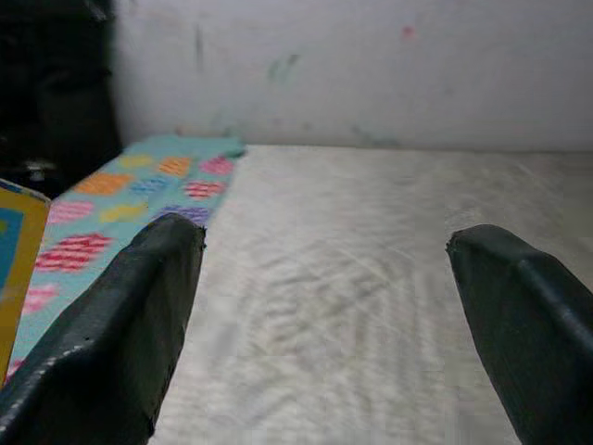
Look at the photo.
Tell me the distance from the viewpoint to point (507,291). Looks like 7.7 centimetres.
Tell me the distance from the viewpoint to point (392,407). Looks like 49.2 centimetres.
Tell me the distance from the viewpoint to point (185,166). Looks like 121.8 centimetres.
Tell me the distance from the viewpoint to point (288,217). Looks like 93.4 centimetres.
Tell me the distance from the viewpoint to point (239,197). Looks like 103.9 centimetres.
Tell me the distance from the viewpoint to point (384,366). Looks like 54.7 centimetres.
